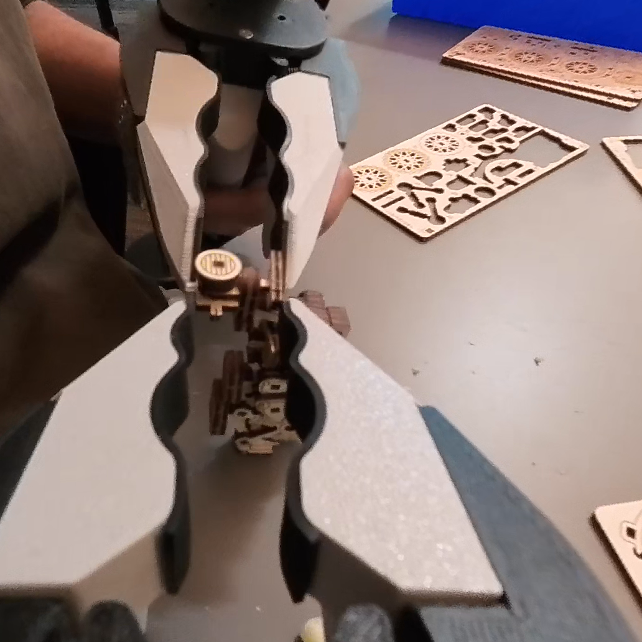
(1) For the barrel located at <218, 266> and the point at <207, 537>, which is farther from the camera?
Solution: The farther one is the point at <207, 537>.
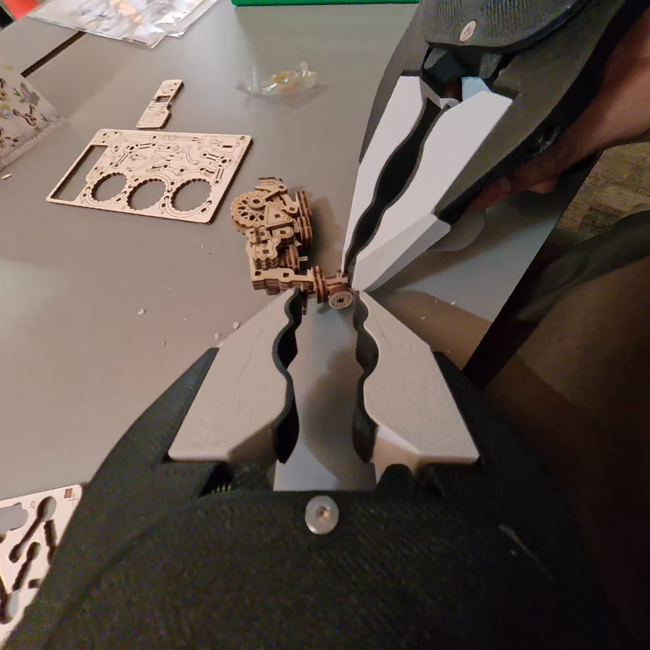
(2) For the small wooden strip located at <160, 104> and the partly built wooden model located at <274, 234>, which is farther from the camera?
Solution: The farther one is the small wooden strip.
